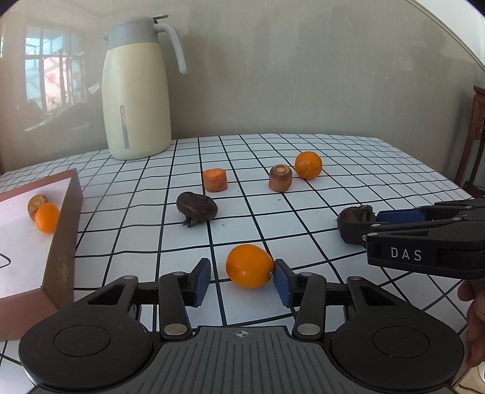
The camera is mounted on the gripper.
The small orange fruit at [250, 267] is at a depth of 13.6 cm.
Measured across, the small orange fruit at [250, 267] comes to 3.1 cm.
As far as I can tell, the tall cream thermos jug is 31.0 cm from the camera.
